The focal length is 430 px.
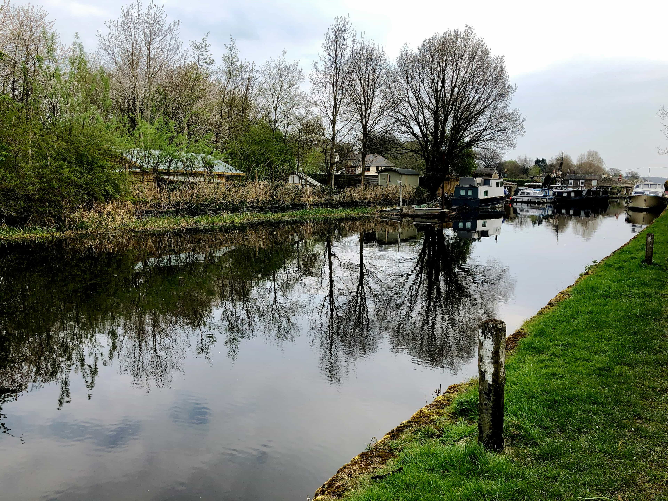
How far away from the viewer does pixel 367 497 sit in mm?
3375

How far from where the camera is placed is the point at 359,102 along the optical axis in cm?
3788

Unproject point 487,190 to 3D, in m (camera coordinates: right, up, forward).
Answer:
(14.46, 5.66, 40.59)

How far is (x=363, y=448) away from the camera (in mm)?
4590

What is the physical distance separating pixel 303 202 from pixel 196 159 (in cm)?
864

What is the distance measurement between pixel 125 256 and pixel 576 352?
45.5 ft

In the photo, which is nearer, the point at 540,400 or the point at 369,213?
the point at 540,400

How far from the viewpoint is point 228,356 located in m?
7.03

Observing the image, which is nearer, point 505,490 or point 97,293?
point 505,490

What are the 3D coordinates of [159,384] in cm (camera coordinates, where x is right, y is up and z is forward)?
(-246, -188, 607)

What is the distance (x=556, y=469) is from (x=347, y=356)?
3973 millimetres

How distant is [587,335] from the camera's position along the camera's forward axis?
255 inches

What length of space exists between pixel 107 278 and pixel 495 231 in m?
21.5

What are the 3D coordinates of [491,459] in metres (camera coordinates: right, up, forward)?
(1.30, -1.72, 3.56)

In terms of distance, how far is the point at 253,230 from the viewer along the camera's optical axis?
23.5 m

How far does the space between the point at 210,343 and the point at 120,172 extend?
1747 cm

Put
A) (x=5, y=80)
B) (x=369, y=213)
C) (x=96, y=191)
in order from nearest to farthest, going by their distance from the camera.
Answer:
(x=96, y=191) → (x=5, y=80) → (x=369, y=213)

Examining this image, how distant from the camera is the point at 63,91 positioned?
21422 mm

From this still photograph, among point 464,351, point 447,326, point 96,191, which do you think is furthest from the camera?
point 96,191

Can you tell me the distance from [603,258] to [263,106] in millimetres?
37510

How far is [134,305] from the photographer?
939 cm

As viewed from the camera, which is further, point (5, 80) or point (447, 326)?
point (5, 80)

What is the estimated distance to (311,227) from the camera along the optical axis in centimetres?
2641
